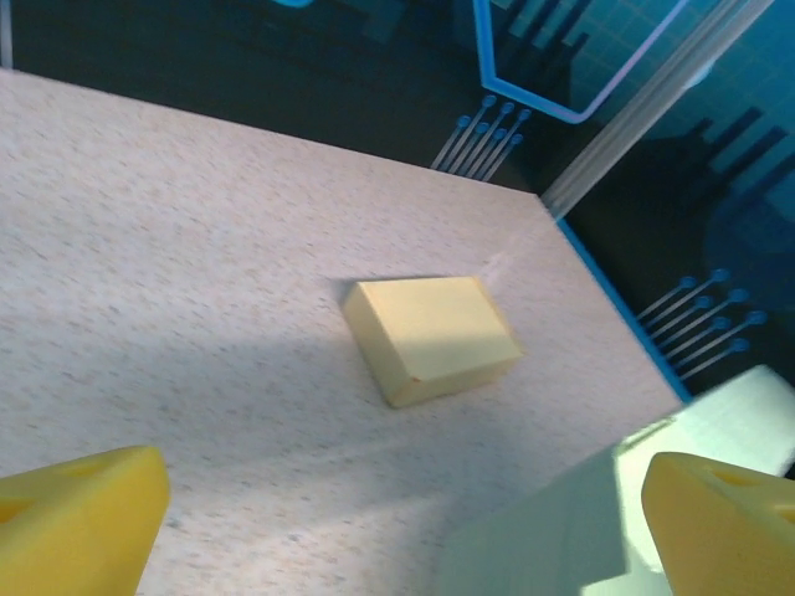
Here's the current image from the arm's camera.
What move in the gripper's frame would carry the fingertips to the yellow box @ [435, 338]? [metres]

Right 0.026 m, down 0.153 m, forward 0.296 m

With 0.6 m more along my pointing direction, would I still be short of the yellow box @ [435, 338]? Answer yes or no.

No

